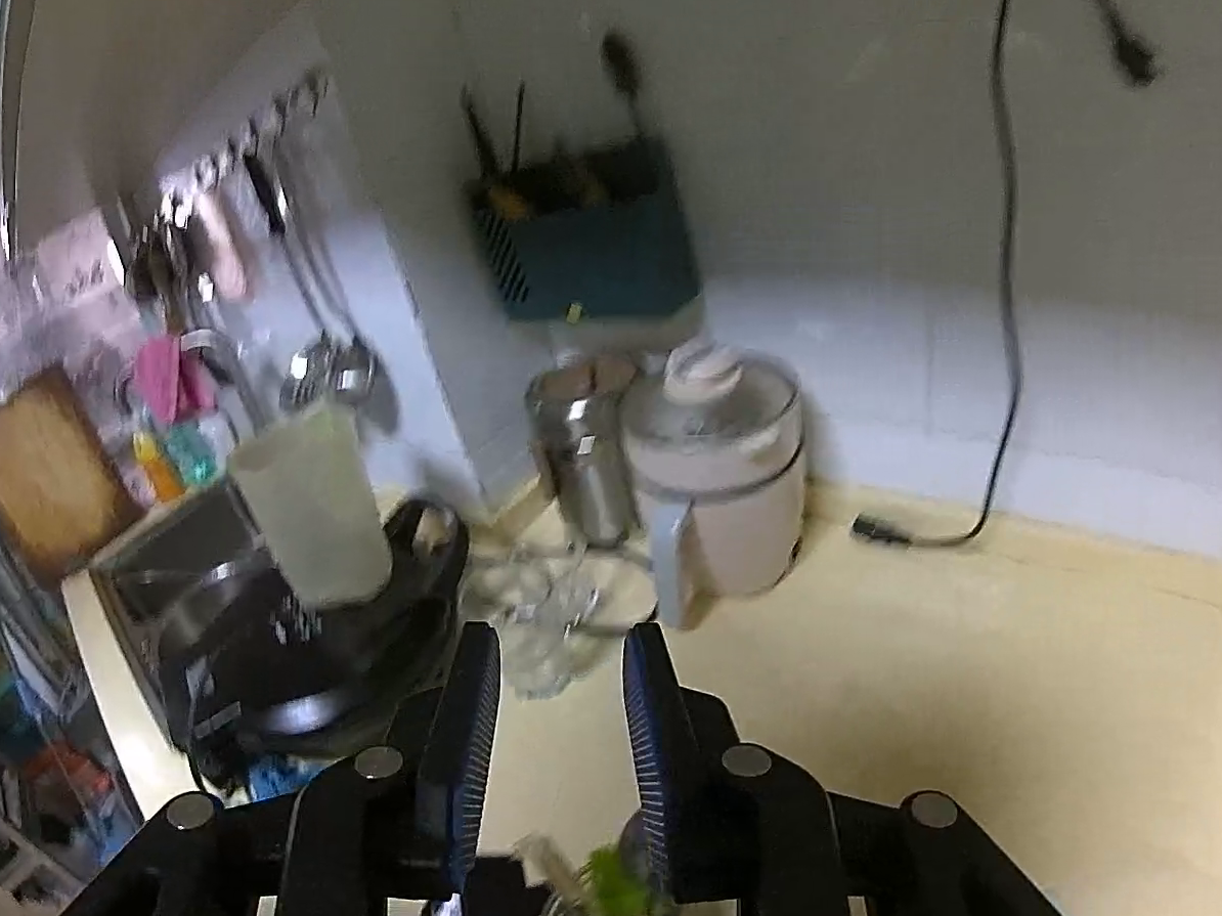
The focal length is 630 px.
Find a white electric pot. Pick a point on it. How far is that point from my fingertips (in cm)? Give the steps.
Where the fingertips would meet: pixel (562, 660), depth ≈ 12.9 cm
White electric pot: pixel (714, 430), depth ≈ 49.6 cm
Forward = object depth − fingertip depth = 49.6 − 12.9 = 36.7 cm
Right of the fingertips ≈ 12.5 cm
Down from the fingertips ≈ -8.2 cm
Straight-line distance = √(forward² + right² + down²) = √(36.7² + 12.5² + (-8.2)²) = 39.6 cm
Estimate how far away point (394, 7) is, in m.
0.502
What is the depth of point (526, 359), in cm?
72.8
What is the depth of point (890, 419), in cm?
53.9
